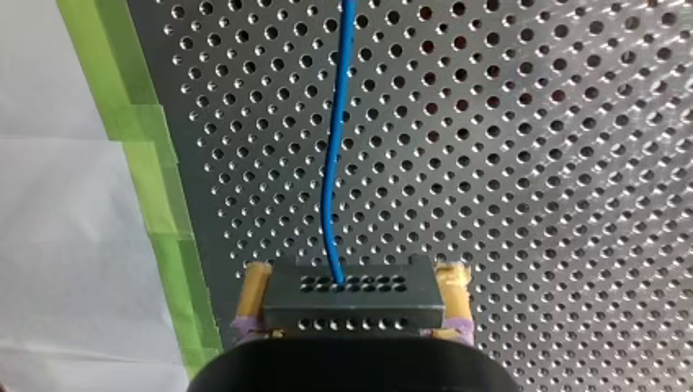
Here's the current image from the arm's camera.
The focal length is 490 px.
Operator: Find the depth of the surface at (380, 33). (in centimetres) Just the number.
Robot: 31.6
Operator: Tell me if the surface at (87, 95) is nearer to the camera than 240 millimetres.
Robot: No.
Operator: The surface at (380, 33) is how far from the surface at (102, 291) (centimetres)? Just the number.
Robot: 34.5
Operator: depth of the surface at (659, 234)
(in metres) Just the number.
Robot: 0.351
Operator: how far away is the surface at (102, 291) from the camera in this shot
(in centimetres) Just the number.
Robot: 46.1
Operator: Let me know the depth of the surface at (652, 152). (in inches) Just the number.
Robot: 12.8
